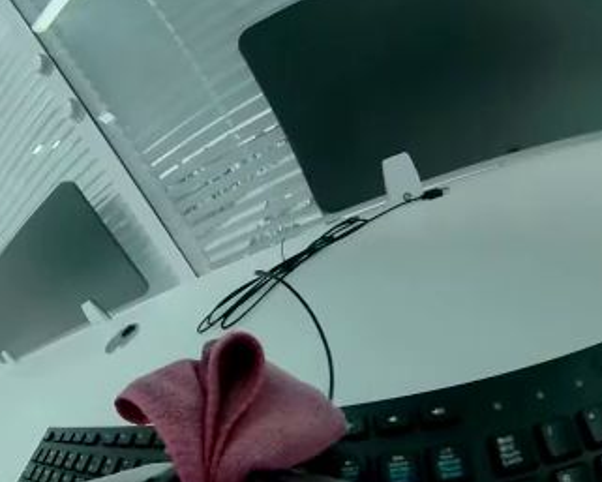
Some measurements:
<question>what is distance of the point at (177,314) to the camera
In mm, please.</question>
<answer>356 mm</answer>
<question>what is distance of the point at (289,158) to the camera
In mm, please.</question>
<answer>394 mm</answer>
<question>what is distance of the point at (349,143) to the camera
In mm, please.</question>
<answer>353 mm</answer>
<question>what is distance of the point at (443,477) to the camera
In mm, please.</question>
<answer>81 mm</answer>
<question>what is distance of the point at (387,126) to the camera
In mm, please.</question>
<answer>345 mm</answer>
<question>what is distance of the point at (126,242) to the camera
In mm, please.</question>
<answer>446 mm</answer>
